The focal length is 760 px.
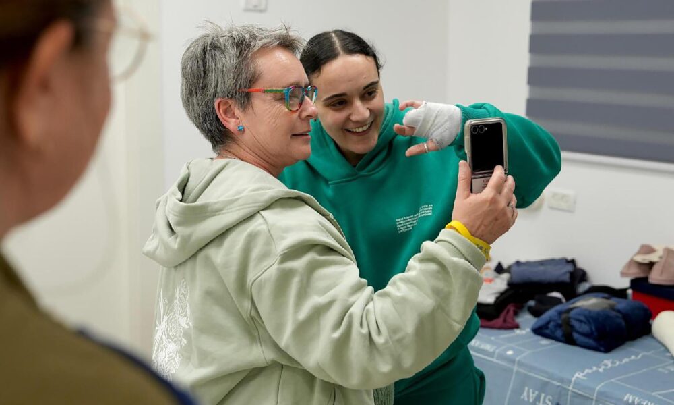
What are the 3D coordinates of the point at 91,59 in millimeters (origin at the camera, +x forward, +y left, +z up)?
(465, 150, 87)

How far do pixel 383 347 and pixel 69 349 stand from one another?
0.75m

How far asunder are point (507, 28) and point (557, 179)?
0.78 meters

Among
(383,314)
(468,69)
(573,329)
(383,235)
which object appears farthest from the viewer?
(468,69)

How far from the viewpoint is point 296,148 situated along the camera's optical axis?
4.69ft

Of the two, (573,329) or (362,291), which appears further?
(573,329)

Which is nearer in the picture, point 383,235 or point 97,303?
point 383,235

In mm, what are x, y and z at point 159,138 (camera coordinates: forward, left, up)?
(3035, 707, 253)

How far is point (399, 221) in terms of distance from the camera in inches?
69.5

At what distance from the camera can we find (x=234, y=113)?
1391mm

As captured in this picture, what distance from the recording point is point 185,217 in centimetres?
124

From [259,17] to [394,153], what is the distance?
1.67 metres

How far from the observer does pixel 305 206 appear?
1.25m

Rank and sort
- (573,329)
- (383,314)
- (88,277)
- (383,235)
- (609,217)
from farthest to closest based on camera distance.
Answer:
(609,217) > (573,329) > (383,235) > (383,314) > (88,277)

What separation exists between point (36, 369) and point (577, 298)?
2.87 m

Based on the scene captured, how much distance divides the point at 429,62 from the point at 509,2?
0.53m

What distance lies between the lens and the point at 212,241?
4.04 ft

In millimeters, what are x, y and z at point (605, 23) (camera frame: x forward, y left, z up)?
(3305, -1163, 775)

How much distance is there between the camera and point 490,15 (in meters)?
3.77

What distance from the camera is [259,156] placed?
4.58 feet

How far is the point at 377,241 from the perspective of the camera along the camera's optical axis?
68.8 inches

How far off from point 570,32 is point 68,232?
2.31 metres

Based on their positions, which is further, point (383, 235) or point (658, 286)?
point (658, 286)
